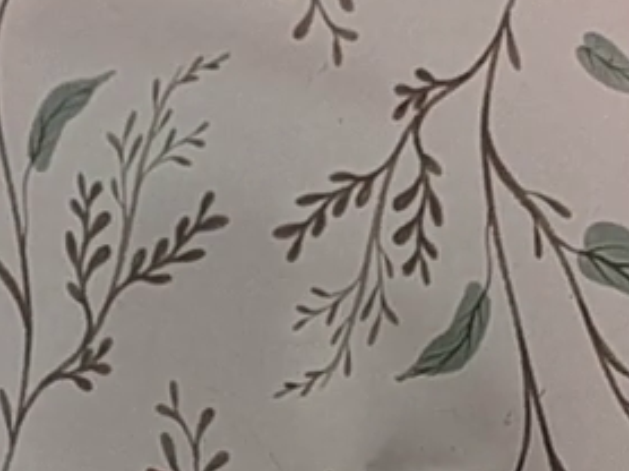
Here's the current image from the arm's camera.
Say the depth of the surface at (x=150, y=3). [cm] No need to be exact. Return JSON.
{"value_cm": 18}
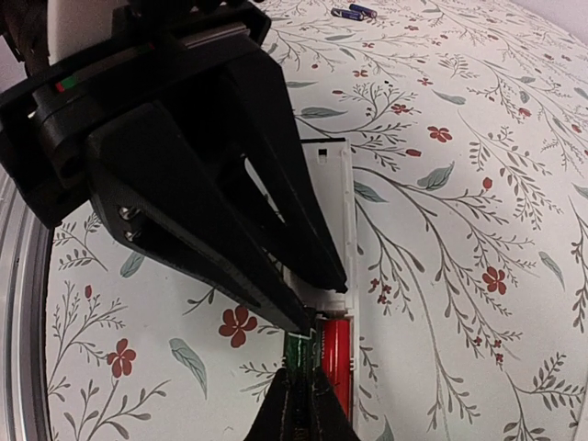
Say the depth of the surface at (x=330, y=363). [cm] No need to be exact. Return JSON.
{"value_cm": 10}
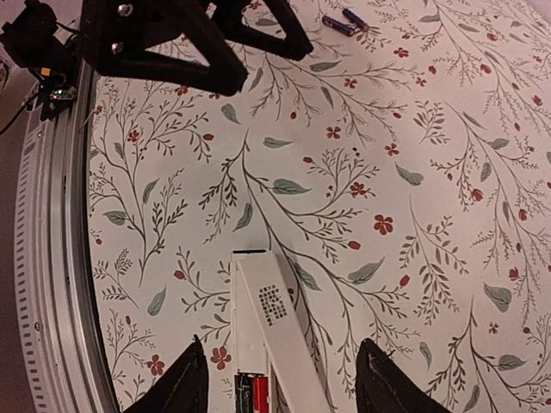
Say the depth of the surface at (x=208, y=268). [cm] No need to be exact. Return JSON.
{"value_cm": 24}
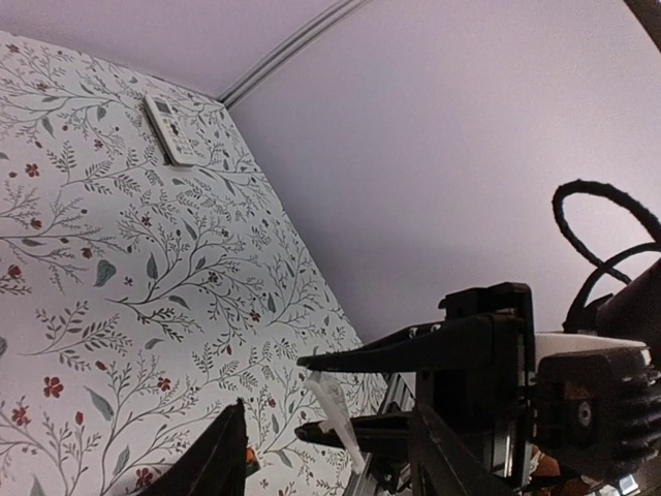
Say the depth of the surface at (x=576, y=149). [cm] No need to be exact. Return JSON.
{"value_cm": 55}
